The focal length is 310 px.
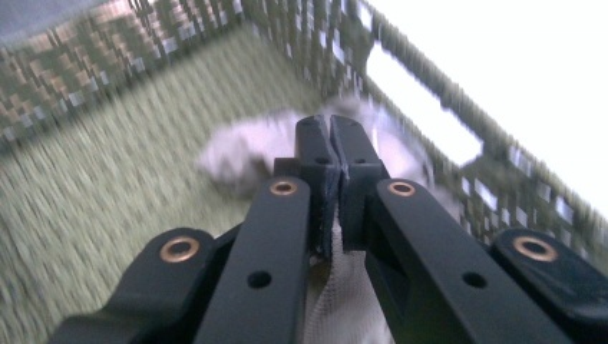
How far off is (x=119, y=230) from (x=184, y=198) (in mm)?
49

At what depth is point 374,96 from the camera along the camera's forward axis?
205 mm

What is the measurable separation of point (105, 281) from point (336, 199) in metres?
0.199

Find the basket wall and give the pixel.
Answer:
(430,92)

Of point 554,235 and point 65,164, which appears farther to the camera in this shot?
point 65,164

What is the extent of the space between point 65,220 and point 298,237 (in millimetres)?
234

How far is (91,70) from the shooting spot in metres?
0.236

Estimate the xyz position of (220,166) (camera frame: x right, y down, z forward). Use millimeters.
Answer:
(-60, -4, 223)

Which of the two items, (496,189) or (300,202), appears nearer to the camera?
(300,202)

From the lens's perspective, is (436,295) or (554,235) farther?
(554,235)

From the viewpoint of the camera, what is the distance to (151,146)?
24.4 centimetres

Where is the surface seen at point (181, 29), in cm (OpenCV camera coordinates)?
(-10.3, -12.0, 25.9)

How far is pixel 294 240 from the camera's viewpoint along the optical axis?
6.3 centimetres

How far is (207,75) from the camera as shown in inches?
10.51

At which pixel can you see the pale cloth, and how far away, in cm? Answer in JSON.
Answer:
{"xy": [240, 154], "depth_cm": 21.7}

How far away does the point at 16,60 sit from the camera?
0.201 metres

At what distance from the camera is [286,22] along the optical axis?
241mm

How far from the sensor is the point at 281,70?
271 millimetres

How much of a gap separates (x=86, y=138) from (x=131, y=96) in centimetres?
4.7
